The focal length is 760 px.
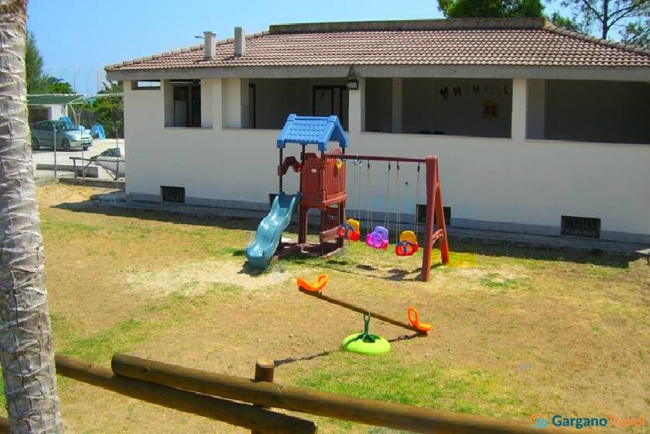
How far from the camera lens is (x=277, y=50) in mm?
18297

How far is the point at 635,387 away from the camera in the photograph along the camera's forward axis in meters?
7.04

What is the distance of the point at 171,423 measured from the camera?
6262 mm

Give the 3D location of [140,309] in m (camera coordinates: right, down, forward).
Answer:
(-2.35, 1.18, 9.65)

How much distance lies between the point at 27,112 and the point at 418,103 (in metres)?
16.8

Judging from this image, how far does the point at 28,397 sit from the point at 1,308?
42 centimetres

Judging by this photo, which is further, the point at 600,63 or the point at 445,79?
the point at 445,79

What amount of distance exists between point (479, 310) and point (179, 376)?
19.9ft

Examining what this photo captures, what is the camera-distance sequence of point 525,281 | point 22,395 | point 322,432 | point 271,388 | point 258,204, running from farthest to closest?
1. point 258,204
2. point 525,281
3. point 322,432
4. point 271,388
5. point 22,395

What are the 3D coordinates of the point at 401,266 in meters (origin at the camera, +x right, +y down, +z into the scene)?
(1.23, 0.80, 12.20)

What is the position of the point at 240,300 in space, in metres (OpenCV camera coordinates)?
(-1.13, 1.11, 10.12)

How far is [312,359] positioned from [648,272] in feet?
21.8

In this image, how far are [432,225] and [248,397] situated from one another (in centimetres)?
754

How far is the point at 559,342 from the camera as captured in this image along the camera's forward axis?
331 inches

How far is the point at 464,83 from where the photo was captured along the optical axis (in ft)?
62.2

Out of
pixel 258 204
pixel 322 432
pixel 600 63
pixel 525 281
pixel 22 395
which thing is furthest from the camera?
pixel 258 204

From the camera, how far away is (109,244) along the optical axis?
13.9 meters

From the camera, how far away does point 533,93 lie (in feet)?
50.3

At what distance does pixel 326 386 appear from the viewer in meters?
6.96

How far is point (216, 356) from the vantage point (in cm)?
783

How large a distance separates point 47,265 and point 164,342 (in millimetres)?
4858

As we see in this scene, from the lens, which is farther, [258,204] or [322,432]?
[258,204]

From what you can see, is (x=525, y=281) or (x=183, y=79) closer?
(x=525, y=281)
